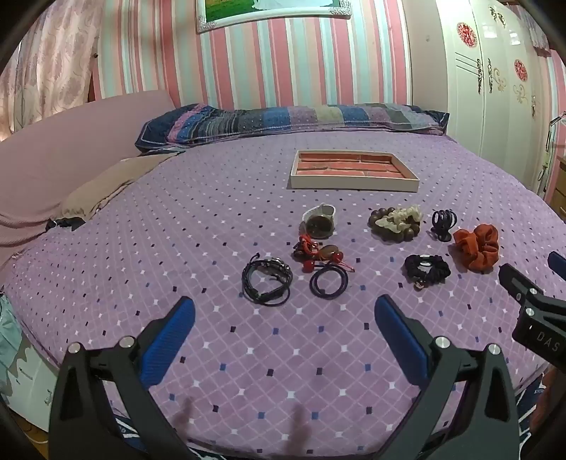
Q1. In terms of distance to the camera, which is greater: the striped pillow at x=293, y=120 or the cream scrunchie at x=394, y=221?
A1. The striped pillow.

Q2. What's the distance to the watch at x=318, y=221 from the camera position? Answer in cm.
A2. Approximately 34.3cm.

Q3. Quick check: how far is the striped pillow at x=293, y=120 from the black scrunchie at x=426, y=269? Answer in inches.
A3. Approximately 46.4in.

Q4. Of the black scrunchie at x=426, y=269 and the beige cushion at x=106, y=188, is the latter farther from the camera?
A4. Yes.

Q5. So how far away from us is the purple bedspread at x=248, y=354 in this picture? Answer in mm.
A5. Approximately 210mm.

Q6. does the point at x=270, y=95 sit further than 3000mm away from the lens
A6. No.

